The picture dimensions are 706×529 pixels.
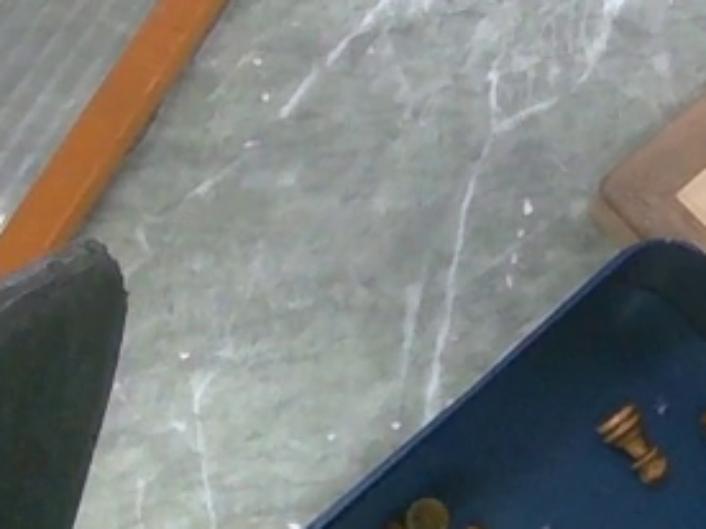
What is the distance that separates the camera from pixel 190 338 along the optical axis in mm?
408

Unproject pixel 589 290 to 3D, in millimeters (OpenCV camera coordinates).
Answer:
(76, 8, 352)

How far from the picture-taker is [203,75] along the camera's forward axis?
0.439 m

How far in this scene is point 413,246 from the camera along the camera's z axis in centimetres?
41.7

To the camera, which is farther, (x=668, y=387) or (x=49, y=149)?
(x=49, y=149)

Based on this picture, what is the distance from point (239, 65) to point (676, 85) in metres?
0.177

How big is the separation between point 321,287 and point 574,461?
0.110 metres

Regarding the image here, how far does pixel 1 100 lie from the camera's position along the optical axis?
17.02 inches

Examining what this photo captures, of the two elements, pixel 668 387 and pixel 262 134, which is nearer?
pixel 668 387

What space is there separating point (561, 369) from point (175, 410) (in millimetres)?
136

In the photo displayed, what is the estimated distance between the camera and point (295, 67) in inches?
17.33

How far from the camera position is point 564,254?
16.37 inches

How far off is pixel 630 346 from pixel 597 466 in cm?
4.5

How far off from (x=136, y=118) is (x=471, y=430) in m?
0.164

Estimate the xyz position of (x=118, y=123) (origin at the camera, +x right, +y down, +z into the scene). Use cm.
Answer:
(-8.3, -5.2, 40.7)

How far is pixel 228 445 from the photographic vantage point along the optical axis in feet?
1.299

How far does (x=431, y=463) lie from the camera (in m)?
0.390

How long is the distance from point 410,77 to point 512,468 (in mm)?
157

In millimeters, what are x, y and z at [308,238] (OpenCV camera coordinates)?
(-16, -10, 418)

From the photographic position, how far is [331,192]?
1.391ft
